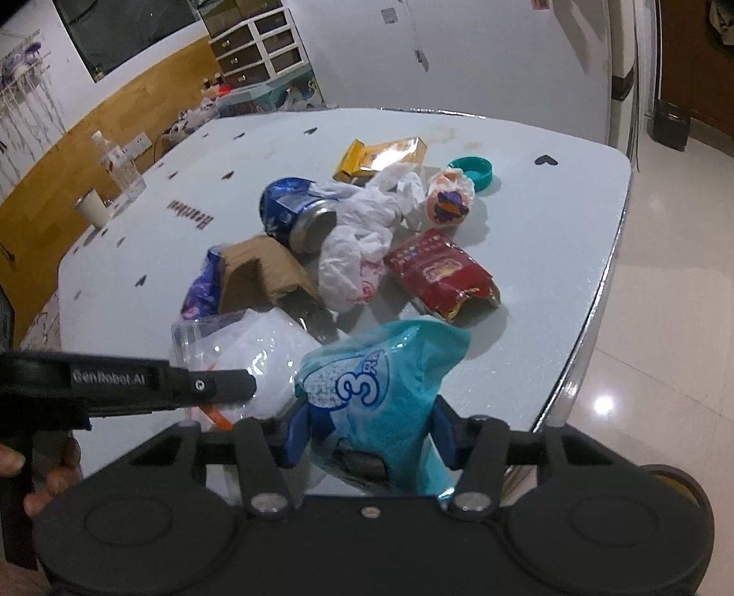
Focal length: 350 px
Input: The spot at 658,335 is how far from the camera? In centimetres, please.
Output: 85.1 cm
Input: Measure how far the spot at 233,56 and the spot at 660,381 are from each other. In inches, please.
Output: 78.1 in
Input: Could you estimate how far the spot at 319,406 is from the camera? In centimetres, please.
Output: 12.6 cm
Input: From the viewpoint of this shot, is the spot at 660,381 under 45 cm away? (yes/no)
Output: no
